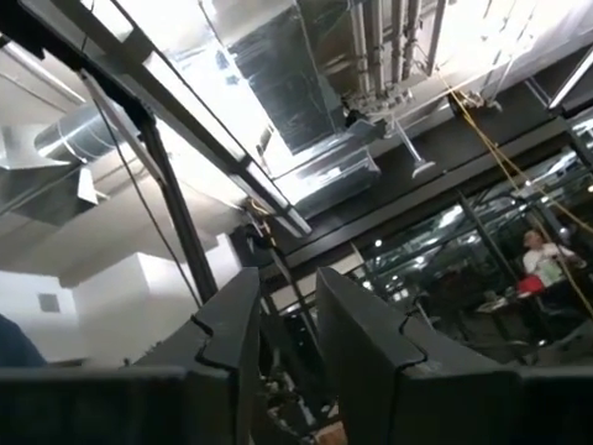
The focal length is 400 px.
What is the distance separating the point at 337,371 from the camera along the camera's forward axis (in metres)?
0.089

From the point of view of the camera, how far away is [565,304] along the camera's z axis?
12.661 ft

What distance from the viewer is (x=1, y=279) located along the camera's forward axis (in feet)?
11.441

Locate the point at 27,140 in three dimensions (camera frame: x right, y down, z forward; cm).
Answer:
(-160.5, -49.2, 223.8)

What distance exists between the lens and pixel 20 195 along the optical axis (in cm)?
243.0

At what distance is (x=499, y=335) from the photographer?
404.1cm

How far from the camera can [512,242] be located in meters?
4.370

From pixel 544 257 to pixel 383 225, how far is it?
1606 mm

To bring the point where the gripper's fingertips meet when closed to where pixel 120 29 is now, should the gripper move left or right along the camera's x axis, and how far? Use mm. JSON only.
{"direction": "left", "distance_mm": 639}

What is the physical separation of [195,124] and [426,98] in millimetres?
2838

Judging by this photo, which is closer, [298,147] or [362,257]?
[298,147]

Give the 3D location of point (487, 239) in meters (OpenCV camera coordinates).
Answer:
(2.001, 0.175, 4.450)

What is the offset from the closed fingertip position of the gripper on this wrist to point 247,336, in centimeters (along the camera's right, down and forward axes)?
(-0.9, 0.3, -3.6)

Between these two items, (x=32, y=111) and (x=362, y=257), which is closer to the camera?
(x=32, y=111)

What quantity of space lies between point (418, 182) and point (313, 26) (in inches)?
114.81

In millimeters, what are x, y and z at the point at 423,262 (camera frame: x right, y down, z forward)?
(1400, 447, 4655)

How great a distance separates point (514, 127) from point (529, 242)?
130.8 centimetres

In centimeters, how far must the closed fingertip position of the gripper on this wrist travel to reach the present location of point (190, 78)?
231.5

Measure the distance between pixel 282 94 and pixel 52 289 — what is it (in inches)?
124.49

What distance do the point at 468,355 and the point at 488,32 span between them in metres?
4.123

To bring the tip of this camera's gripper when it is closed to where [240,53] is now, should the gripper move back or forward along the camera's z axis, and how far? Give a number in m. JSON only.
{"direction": "forward", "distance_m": 2.084}

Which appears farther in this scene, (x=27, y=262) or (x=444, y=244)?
(x=444, y=244)

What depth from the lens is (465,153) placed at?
4.698m

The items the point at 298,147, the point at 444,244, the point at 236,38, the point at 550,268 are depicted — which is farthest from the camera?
the point at 444,244

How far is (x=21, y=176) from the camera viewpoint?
2.249 metres

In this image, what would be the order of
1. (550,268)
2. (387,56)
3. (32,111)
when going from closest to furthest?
(32,111), (387,56), (550,268)

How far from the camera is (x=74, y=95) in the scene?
2.585 meters
